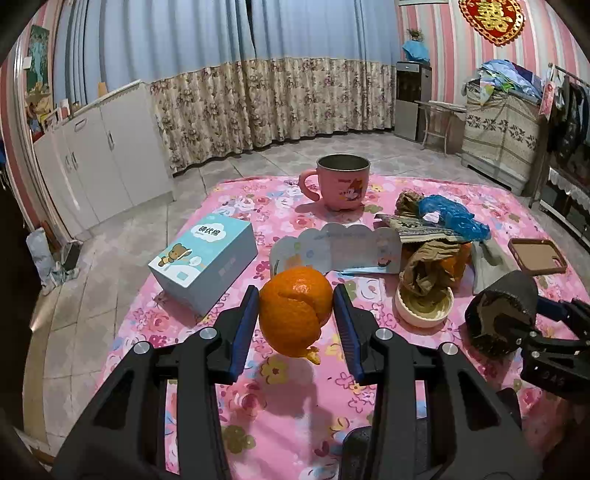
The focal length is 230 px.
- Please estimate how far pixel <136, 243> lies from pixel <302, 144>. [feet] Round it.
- Between pixel <136, 243> and pixel <302, 144>, the distance is 6 ft.
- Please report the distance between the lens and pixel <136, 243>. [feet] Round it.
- From the look of it, pixel <136, 243> is 4 ft from the camera.
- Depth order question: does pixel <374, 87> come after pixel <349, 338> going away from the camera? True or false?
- true
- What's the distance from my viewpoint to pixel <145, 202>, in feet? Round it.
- The depth of pixel <145, 202> is 5 ft.
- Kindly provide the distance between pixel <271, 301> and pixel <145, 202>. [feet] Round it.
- The straight-line distance between pixel <271, 301> and pixel <145, 202> is 6 ft.
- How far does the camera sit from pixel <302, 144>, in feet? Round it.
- The camera's distance to pixel <302, 144> comes out to 7 ft.
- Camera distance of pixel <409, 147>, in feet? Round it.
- The estimated depth of pixel <409, 147> from the camera is 7 ft.
